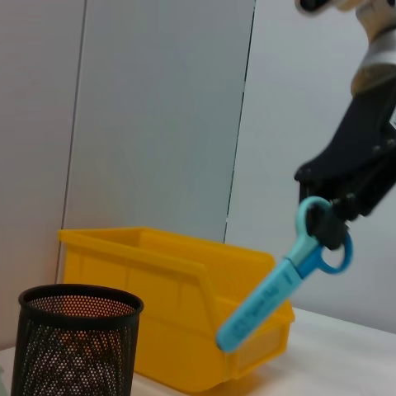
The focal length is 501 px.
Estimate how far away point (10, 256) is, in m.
0.506
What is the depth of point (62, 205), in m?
0.556
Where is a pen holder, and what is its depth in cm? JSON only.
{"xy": [77, 340], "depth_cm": 30.7}
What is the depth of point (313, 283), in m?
0.833
